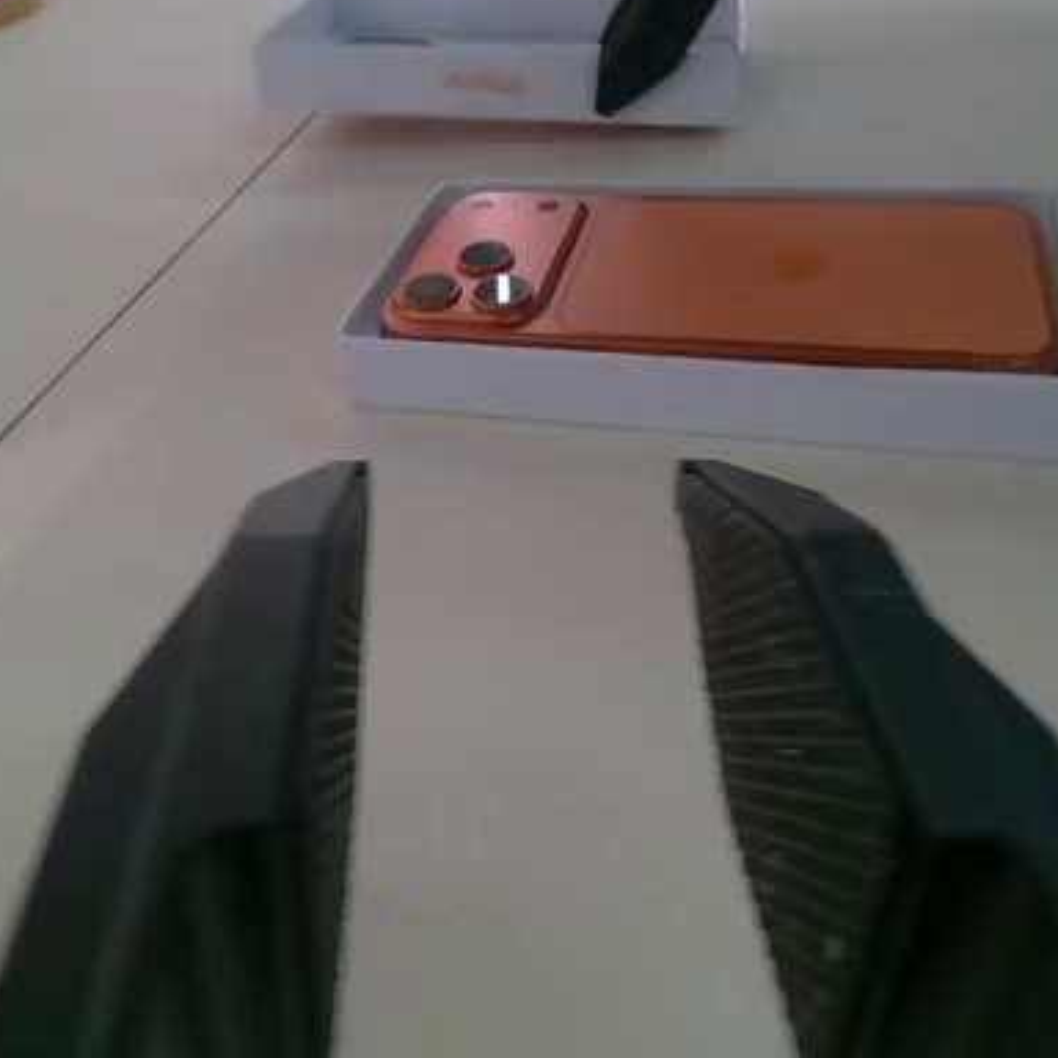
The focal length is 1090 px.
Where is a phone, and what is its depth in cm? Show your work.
Position in the image: (883, 285)
Endpoints: (411, 263), (1050, 288)
Size in the image = √((1050 − 411)² + (288 − 263)²) = 639 px
Real size ≈ 15.6 cm
Distance = focal length × real size / size in the image = 1090 × 15.6 / 639 = 26.6 cm
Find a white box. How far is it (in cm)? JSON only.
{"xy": [431, 67], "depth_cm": 40.2}
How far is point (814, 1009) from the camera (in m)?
0.071
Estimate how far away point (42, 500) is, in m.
0.278
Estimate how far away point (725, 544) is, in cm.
8.9
